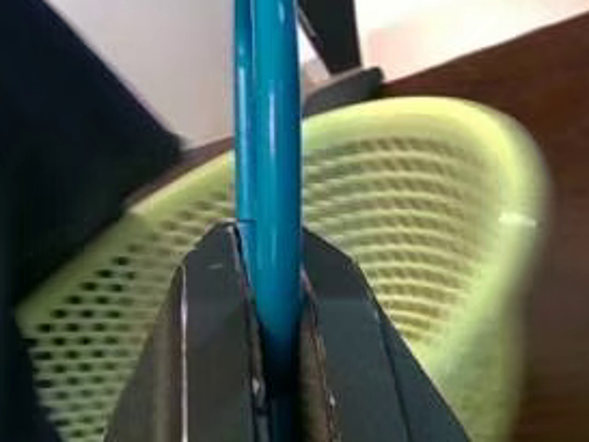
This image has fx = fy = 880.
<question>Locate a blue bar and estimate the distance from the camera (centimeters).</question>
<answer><266, 171>, 8 centimeters</answer>
